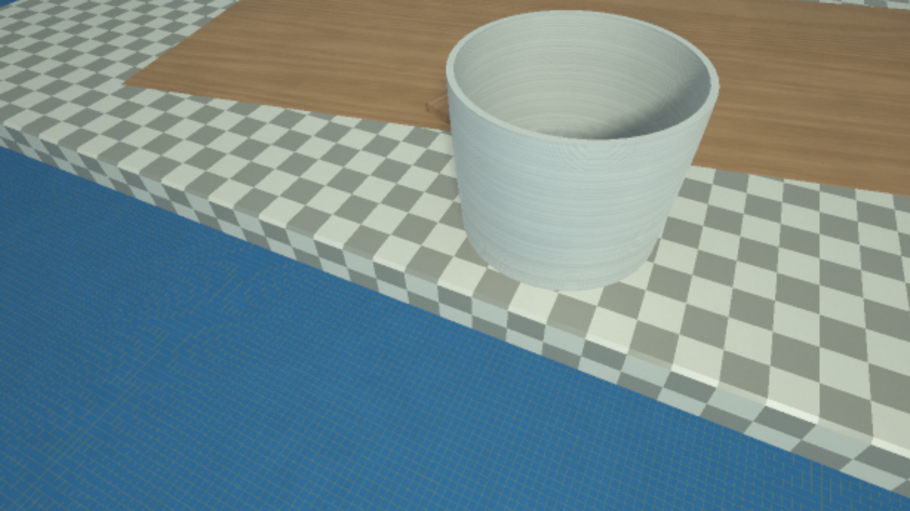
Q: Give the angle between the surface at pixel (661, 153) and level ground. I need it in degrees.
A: 89°
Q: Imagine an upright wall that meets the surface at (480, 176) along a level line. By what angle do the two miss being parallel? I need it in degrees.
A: 3°
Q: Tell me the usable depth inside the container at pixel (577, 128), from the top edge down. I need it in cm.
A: 8.0 cm
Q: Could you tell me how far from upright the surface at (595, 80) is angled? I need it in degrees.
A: 3°
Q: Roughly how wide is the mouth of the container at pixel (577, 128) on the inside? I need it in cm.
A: 10.5 cm
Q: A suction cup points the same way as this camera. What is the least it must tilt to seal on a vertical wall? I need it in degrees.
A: 48°
